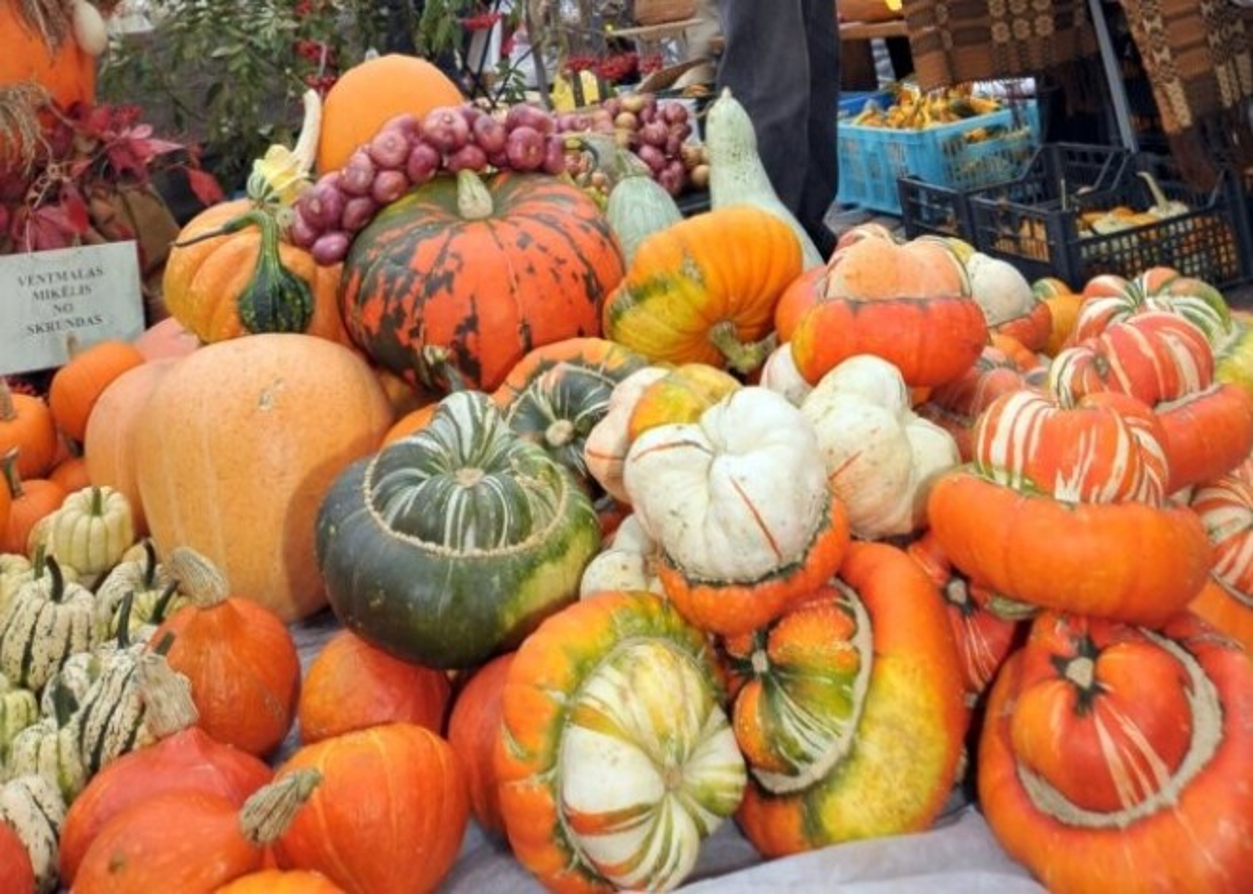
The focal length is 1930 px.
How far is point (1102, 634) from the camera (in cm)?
135.1
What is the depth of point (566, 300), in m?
1.922
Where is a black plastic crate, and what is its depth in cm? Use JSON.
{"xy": [1024, 190], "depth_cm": 326.0}
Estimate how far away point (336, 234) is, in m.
2.025
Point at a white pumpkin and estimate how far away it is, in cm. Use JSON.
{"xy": [731, 486], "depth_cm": 136.2}
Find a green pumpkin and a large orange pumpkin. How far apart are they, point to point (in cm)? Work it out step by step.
Green pumpkin: at (452, 540), depth: about 150.0 cm
Large orange pumpkin: at (257, 456), depth: about 183.8 cm
Offset in the image plane: about 22.6 cm
Depth offset = 183.8 - 150.0 = 33.8 cm
Distance = sqrt(offset in the image plane^2 + depth offset^2) = sqrt(22.6^2 + 33.8^2) = 40.7 cm
